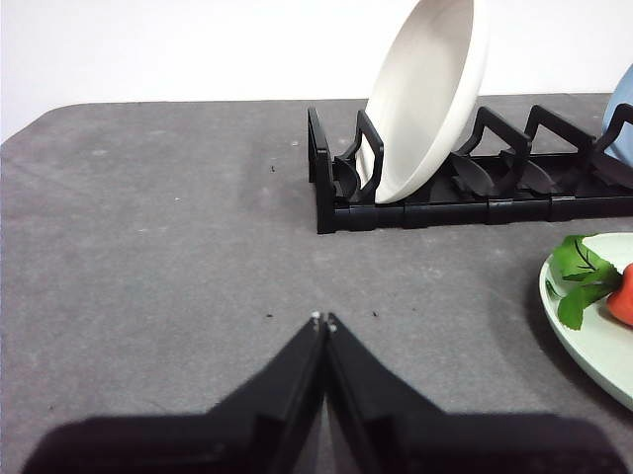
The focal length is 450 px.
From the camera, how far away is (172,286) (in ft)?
1.100

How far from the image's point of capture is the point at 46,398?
253mm

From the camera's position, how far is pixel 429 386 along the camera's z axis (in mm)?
262

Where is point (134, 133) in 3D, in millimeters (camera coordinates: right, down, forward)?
(-256, -140, 608)

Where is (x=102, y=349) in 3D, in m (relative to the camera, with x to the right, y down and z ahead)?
(-0.139, 0.070, 0.284)

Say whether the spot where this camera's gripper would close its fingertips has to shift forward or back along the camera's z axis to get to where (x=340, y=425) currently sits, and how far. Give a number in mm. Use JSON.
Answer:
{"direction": "back", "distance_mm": 37}

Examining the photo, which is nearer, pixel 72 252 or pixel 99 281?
pixel 99 281

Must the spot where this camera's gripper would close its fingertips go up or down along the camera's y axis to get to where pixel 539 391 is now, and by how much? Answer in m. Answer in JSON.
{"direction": "down", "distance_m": 0.062}

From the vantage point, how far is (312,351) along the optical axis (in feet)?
0.342

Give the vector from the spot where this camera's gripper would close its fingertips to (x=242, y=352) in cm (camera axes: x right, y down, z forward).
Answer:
(-5.1, 4.5, 15.0)

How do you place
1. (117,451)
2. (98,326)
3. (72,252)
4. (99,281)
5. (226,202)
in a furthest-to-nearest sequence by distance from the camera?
(226,202), (72,252), (99,281), (98,326), (117,451)

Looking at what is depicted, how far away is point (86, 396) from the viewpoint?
0.255m

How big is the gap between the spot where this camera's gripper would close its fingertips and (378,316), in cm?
18.5

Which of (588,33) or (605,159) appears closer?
(605,159)

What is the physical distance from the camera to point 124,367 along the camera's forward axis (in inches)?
10.70

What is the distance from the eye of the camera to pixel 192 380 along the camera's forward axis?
264mm

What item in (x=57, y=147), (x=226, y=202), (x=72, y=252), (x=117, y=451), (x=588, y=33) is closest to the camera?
(x=117, y=451)

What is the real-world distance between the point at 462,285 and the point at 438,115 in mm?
152

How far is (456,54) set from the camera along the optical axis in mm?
390

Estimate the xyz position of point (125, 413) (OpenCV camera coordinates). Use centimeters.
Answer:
(-10.8, 9.6, 24.6)

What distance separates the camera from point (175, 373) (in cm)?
26.9

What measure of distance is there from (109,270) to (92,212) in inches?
4.03

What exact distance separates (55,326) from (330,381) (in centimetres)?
26.5

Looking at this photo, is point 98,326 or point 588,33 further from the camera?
point 588,33

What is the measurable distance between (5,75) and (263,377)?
2.621 ft

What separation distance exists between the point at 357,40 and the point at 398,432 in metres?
0.740

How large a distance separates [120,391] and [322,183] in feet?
0.699
